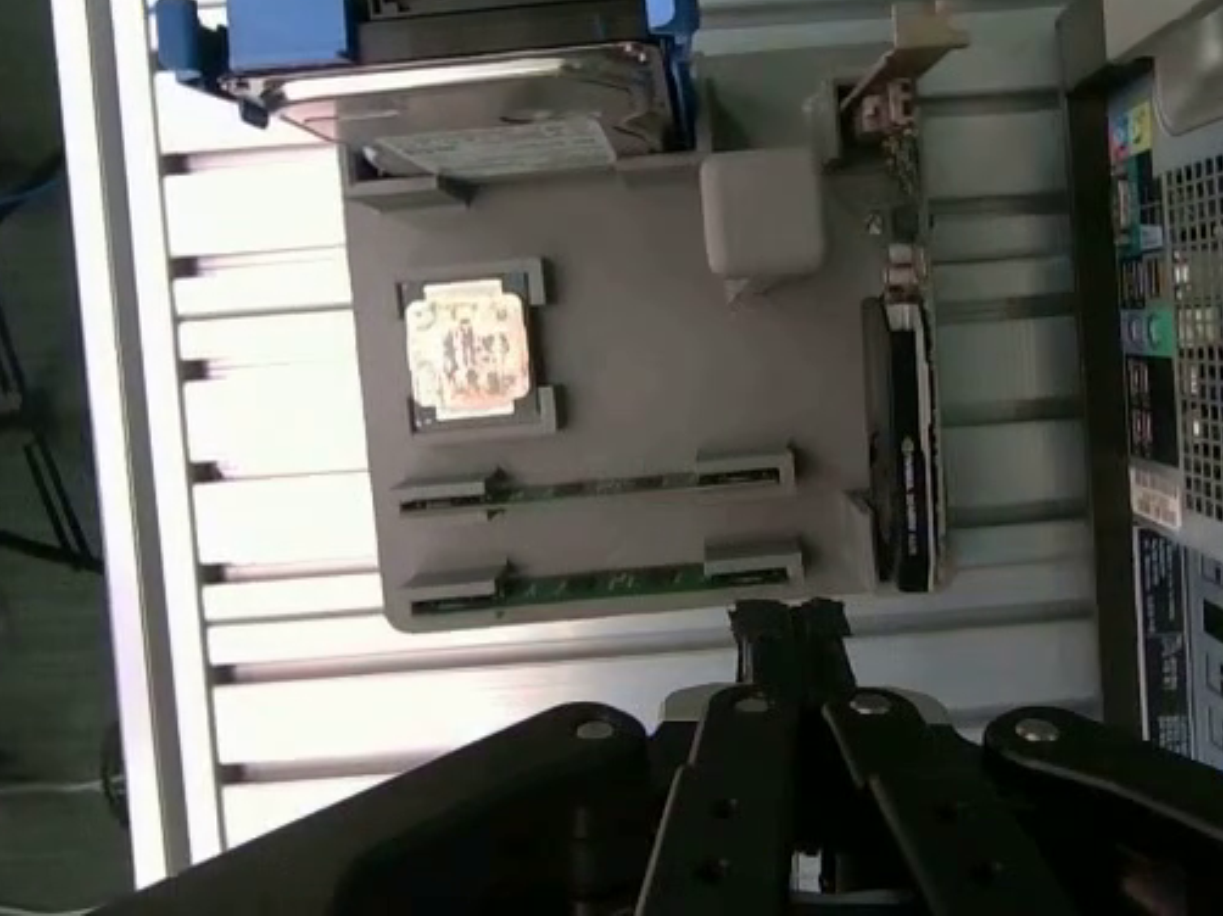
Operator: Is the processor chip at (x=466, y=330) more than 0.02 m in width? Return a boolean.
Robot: True
